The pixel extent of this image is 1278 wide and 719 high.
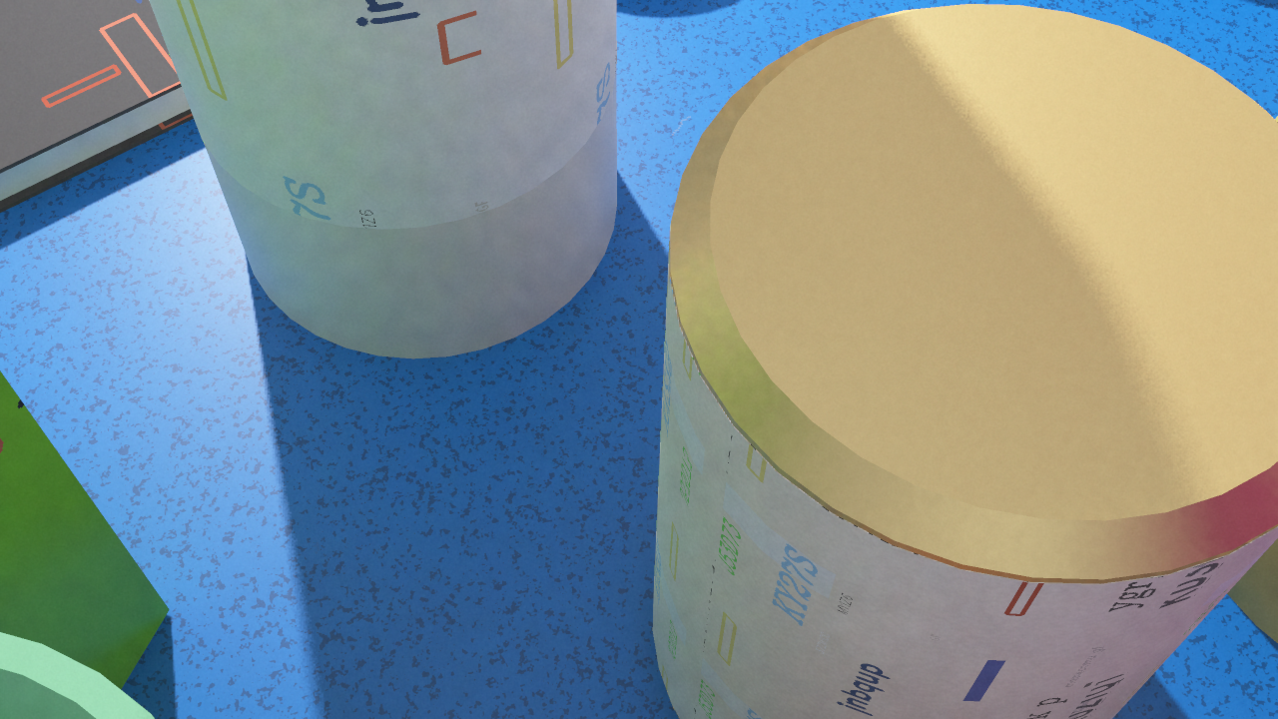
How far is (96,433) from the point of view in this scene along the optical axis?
0.843ft

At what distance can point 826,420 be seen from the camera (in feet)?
0.44

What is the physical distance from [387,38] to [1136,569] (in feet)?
0.40

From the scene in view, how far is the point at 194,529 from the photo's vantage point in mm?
247

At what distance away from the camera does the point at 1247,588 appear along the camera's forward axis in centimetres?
23.6

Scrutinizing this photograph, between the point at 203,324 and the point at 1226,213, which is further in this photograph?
the point at 203,324

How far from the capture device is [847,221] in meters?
0.15

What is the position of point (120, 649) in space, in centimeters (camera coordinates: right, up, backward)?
(-8.3, -4.6, -22.6)

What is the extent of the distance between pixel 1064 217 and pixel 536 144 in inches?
4.13

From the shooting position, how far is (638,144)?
295mm

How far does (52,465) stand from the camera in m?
0.19

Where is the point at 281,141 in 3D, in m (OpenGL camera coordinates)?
(-0.055, 0.034, -0.218)

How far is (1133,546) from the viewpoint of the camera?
128mm

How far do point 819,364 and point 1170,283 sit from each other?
0.04 metres

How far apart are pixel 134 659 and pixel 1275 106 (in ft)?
0.83

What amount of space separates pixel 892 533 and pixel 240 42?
4.85 inches

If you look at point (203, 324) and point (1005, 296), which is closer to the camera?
point (1005, 296)

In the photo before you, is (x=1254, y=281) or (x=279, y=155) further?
(x=279, y=155)

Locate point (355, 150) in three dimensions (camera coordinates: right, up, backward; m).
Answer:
(-0.043, 0.032, -0.216)

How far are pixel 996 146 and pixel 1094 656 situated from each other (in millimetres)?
55

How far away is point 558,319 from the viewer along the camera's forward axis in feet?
0.89

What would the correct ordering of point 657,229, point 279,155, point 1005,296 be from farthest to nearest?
1. point 657,229
2. point 279,155
3. point 1005,296

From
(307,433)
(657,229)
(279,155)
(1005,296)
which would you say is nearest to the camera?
(1005,296)
